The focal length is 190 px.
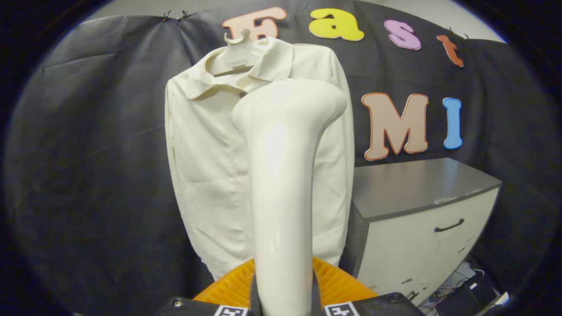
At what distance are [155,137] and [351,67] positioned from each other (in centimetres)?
73.2

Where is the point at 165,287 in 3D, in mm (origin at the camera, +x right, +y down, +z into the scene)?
(-404, 477, 403)

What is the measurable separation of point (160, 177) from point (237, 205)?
0.332 m

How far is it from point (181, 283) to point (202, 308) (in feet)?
2.194

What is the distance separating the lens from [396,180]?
1.443ft

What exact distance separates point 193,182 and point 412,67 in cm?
93.3

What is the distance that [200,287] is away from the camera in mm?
518

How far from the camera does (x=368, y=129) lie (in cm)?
66.1

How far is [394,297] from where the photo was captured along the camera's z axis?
52mm

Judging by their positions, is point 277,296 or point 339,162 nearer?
point 277,296

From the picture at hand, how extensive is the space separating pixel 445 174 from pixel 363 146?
0.334 meters

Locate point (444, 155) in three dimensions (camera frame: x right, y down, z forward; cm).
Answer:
(79.0, -4.7, 67.9)

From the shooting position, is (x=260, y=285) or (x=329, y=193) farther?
(x=329, y=193)

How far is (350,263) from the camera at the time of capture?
365mm

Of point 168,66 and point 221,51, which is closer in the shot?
point 221,51

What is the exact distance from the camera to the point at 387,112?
2.099 feet

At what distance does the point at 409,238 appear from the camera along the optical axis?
0.322 metres

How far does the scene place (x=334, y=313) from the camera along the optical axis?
1.99 inches

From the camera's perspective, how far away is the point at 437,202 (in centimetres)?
30.1

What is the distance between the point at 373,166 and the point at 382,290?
1.533ft

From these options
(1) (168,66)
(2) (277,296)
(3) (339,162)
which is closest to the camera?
(2) (277,296)

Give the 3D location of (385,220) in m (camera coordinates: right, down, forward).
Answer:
(0.200, 0.132, 0.309)

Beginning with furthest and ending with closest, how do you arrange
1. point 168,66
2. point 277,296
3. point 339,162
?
point 168,66 → point 339,162 → point 277,296
